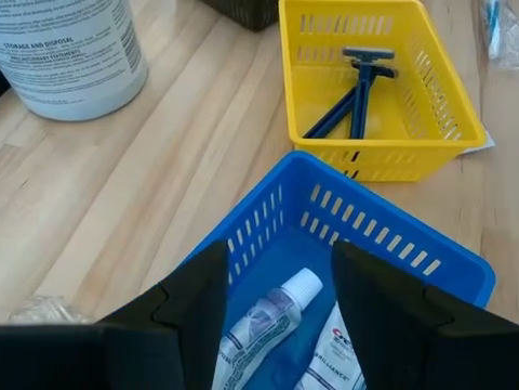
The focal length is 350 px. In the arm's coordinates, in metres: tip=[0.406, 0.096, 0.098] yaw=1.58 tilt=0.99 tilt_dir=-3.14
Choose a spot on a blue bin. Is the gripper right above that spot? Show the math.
Blue bin: pixel (308, 207)
Where the gripper would land: (270, 332)
Gap right in the image ≈ 0.025 m
Gap up in the image ≈ 0.070 m
Image right, in the arm's axes = (cos(yaw), sin(yaw)) = (cos(1.58), sin(1.58)) = (-0.009, 1.000)
Image up, in the arm's axes = (-sin(yaw), cos(yaw)) = (-1.000, -0.009)
Move = gap right × image right + gap up × image up = 0.025 × (-0.009, 1.000) + 0.070 × (-1.000, -0.009) = (-0.070, 0.024) m
Goal = tip + move = (0.406, 0.096) + (-0.070, 0.024) = (0.336, 0.120) m
Length of the move = √((-0.070)² + 0.024²) = 0.074 m
Lined up (within 0.02 m)? 0.074 ≥ 0.02, so no
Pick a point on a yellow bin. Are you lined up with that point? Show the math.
Yellow bin: pixel (424, 126)
Where the gripper would land: (270, 332)
Gap right in the image ≈ 0.116 m
Gap up in the image ≈ 0.143 m
Image right, in the arm's axes = (cos(yaw), sin(yaw)) = (cos(1.58), sin(1.58)) = (-0.009, 1.000)
Image up, in the arm's axes = (-sin(yaw), cos(yaw)) = (-1.000, -0.009)
Move = gap right × image right + gap up × image up = 0.116 × (-0.009, 1.000) + 0.143 × (-1.000, -0.009) = (-0.144, 0.115) m
Goal = tip + move = (0.406, 0.096) + (-0.144, 0.115) = (0.262, 0.211) m
Length of the move = √((-0.144)² + 0.115²) = 0.184 m
Lined up (within 0.02 m)? 0.184 ≥ 0.02, so no
